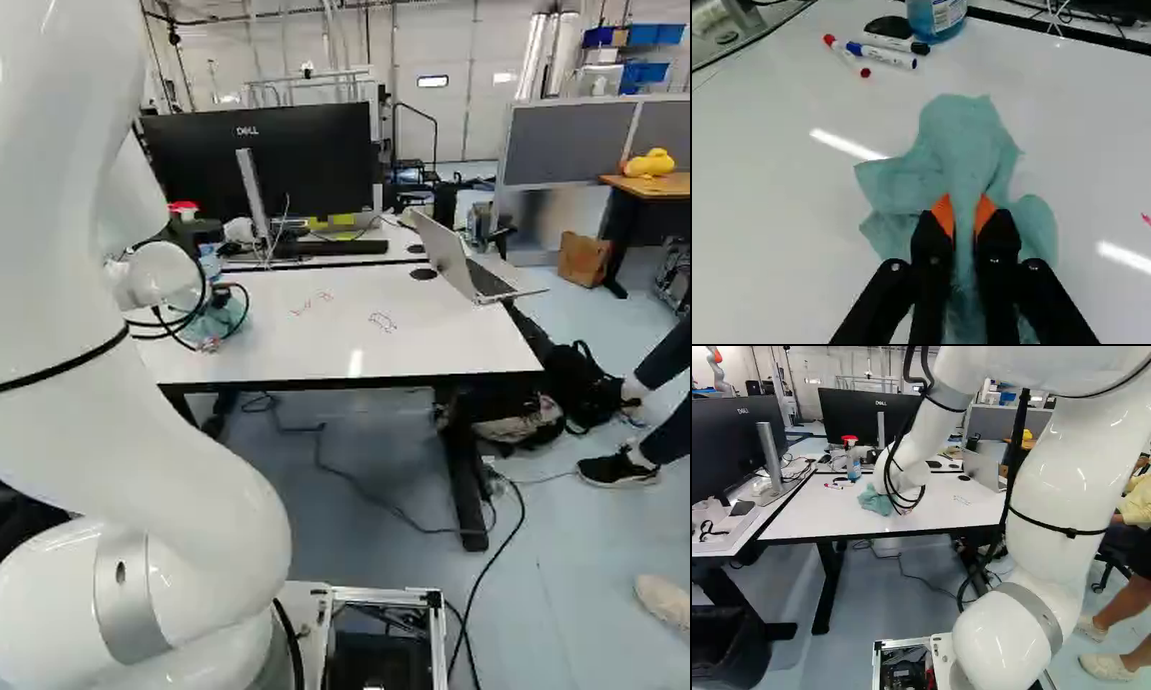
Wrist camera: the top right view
Between the surface at x=917, y=2 and the bunched green towel at x=968, y=145, which is at greater depth?
a. the bunched green towel at x=968, y=145 b. the surface at x=917, y=2
b
Between the surface at x=985, y=206 and the surface at x=904, y=37, which is at greater depth?
a. the surface at x=904, y=37 b. the surface at x=985, y=206
a
Between the surface at x=888, y=187 and the surface at x=896, y=46, which is at greater depth?
a. the surface at x=896, y=46 b. the surface at x=888, y=187
a
Between the surface at x=795, y=337 and the surface at x=882, y=20, which is at greater depth?
a. the surface at x=882, y=20 b. the surface at x=795, y=337
a
